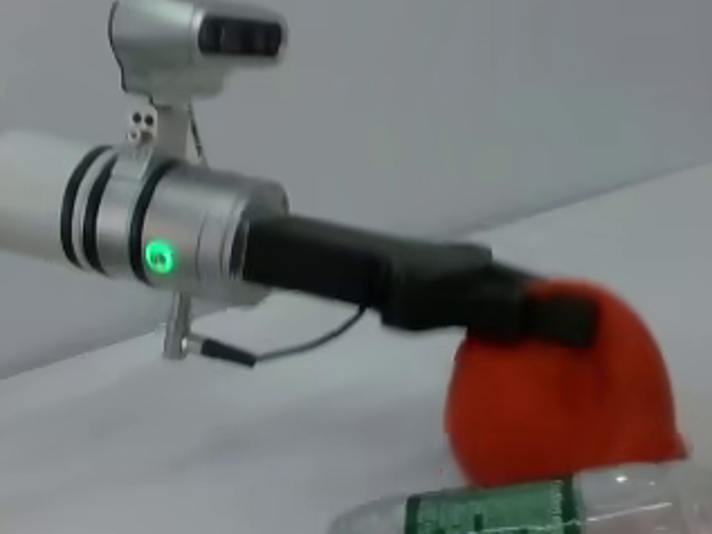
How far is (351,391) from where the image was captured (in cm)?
70.5

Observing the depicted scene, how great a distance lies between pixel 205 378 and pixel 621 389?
334 millimetres

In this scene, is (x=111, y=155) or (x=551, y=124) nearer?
(x=111, y=155)

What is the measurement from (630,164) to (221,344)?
35.6cm

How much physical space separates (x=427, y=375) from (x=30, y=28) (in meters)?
0.343

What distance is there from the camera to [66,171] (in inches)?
22.71

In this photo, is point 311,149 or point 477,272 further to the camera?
point 311,149

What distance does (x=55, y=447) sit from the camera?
72.6 centimetres

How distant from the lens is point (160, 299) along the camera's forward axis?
88.8 centimetres

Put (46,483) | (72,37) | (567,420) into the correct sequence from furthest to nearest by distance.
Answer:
(72,37)
(46,483)
(567,420)

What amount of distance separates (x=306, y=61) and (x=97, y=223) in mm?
349

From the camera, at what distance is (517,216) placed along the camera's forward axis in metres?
0.949

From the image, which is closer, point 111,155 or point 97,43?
point 111,155

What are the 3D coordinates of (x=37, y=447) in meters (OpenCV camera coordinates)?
(-0.170, 0.096, 0.732)

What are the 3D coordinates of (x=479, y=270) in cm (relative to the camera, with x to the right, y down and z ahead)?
(4.8, 0.1, 52.6)

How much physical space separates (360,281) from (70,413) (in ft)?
0.975

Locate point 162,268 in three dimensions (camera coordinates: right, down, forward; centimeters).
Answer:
(-8.0, 0.0, 56.6)

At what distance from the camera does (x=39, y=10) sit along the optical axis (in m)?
0.838

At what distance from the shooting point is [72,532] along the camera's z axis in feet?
2.038

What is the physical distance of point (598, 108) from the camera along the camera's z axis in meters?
0.945

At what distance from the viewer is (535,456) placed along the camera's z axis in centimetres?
50.6

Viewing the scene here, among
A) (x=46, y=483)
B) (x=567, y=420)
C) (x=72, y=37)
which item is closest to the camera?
(x=567, y=420)

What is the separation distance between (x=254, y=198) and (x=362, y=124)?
35.6 cm
